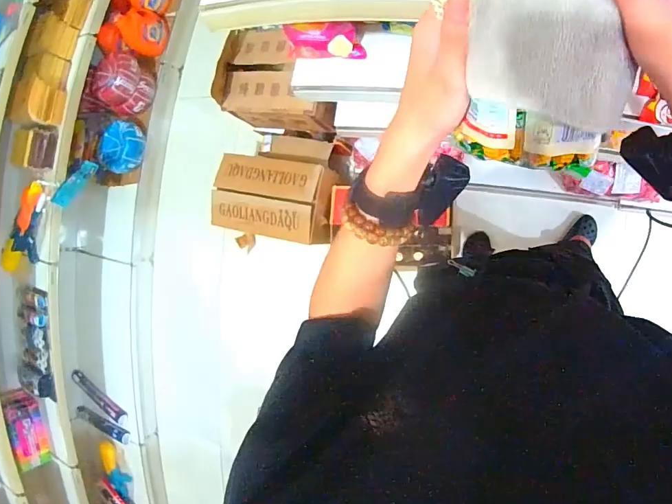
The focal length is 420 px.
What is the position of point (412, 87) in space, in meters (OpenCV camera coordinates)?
(0.054, -0.122, 0.293)

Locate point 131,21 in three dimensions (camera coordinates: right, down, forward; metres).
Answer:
(-0.891, -0.913, 1.415)

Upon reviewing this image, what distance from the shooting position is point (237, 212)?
1371 mm

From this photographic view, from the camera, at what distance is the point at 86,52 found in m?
1.32

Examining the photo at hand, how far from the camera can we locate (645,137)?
0.849ft

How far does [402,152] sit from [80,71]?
1.60m

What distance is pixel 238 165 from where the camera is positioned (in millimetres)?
1368

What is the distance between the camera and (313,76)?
0.81m

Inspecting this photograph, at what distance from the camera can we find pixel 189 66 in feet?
5.90

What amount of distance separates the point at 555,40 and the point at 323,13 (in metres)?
0.34

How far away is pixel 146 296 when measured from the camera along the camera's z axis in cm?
182.6

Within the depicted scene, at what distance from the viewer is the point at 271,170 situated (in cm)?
133.8

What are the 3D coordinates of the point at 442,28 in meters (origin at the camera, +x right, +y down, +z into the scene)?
(0.065, -0.145, 0.240)

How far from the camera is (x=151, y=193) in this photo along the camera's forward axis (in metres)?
1.80

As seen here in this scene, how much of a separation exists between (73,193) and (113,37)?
642 mm
